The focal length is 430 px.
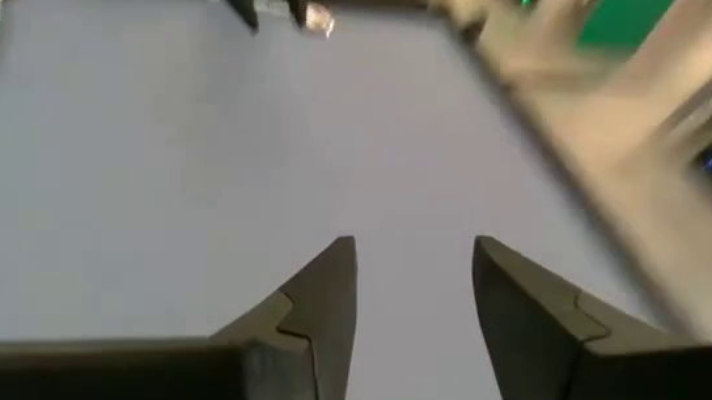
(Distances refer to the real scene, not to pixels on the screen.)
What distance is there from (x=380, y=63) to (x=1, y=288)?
0.482 m

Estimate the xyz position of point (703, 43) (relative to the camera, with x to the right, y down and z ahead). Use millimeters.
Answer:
(2854, -1284, 3334)

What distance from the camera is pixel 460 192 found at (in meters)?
0.482

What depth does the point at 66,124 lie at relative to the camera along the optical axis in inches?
16.29

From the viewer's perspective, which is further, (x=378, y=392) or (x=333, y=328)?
(x=378, y=392)

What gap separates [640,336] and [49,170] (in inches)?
17.63

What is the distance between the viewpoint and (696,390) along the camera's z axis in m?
0.040

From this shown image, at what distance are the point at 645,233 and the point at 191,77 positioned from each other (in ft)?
6.489

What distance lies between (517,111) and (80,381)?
648 millimetres

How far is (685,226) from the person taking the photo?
1.902 metres

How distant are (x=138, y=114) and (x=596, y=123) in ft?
7.834

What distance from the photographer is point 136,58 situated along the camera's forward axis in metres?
0.492

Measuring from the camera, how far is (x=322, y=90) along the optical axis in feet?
1.754

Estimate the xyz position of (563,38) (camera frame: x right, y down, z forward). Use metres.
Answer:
(1.391, -1.084, 2.771)

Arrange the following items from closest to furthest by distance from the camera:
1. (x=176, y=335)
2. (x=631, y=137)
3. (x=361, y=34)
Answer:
(x=176, y=335) → (x=361, y=34) → (x=631, y=137)

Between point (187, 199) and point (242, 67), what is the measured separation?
0.209 metres

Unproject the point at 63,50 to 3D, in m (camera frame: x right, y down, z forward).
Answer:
(-0.319, -0.164, 0.473)

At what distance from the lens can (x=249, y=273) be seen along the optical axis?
0.366 meters

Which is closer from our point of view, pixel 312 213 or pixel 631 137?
pixel 312 213

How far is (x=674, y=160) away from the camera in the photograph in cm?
223.2

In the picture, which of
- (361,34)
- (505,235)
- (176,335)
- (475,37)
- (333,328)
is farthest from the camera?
(475,37)

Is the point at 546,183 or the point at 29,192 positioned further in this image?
the point at 546,183

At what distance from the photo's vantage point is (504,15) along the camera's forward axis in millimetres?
2779
